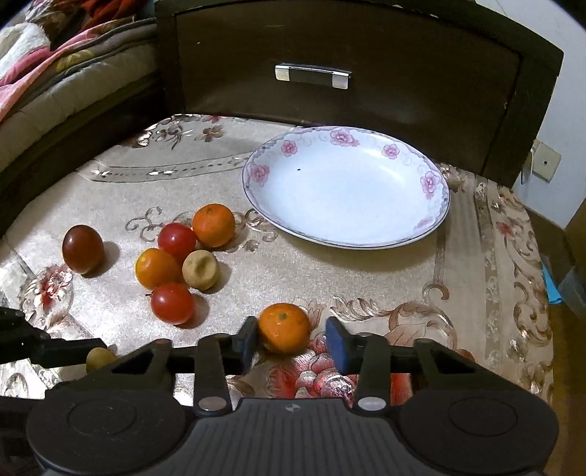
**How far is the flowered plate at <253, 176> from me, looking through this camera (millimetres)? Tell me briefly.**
From where the picture was taken, the flowered plate at <253, 176> is about 229 millimetres away.

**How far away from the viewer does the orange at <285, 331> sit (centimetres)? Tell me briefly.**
Relative to the camera, the orange at <285, 331> sits at a depth of 15 centimetres.

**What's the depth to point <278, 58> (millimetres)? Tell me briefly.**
Point <278, 58> appears at a camera distance of 271 millimetres.

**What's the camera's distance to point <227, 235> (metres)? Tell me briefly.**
Relative to the camera, point <227, 235> sits at a depth of 0.21 metres.

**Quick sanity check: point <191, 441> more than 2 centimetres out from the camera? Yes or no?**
yes

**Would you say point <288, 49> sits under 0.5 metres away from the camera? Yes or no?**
yes

